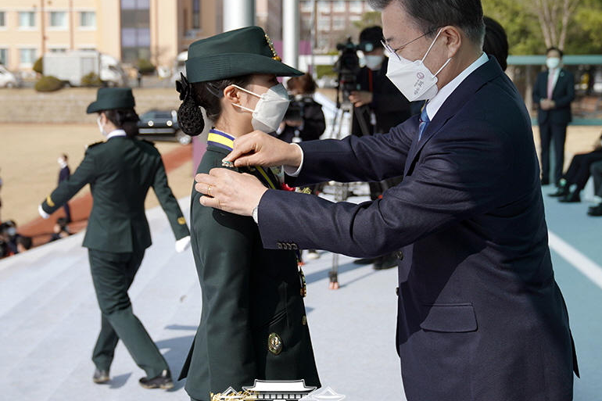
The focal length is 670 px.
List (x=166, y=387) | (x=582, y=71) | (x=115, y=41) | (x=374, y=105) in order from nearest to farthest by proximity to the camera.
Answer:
(x=166, y=387)
(x=374, y=105)
(x=582, y=71)
(x=115, y=41)

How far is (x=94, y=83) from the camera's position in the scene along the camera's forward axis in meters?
44.9

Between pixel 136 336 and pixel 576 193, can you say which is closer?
pixel 136 336

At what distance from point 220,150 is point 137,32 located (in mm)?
55101

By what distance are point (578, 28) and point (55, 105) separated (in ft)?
92.6

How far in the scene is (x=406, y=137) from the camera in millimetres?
2141

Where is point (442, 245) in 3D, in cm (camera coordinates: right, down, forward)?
(33, 11, 161)

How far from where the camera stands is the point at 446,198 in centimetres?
148

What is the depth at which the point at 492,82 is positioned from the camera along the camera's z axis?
1624 mm

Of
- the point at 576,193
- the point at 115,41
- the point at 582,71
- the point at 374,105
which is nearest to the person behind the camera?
the point at 374,105

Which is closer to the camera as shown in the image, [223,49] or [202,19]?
[223,49]

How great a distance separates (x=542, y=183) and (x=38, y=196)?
13.7 meters

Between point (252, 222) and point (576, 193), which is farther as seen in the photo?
point (576, 193)

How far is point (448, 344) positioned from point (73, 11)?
2352 inches

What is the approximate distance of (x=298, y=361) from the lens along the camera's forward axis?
2078 mm

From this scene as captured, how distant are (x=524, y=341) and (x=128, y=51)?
56102 millimetres

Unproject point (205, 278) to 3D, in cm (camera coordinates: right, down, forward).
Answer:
(-27, 22, 189)

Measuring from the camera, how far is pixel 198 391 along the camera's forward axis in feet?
6.75

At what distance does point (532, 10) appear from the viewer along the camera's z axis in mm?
29781

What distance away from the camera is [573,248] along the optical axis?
269 inches

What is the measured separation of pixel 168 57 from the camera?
53438 mm

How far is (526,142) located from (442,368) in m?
0.57

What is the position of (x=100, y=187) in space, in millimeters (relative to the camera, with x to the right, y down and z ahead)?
(-1265, -80, 4221)
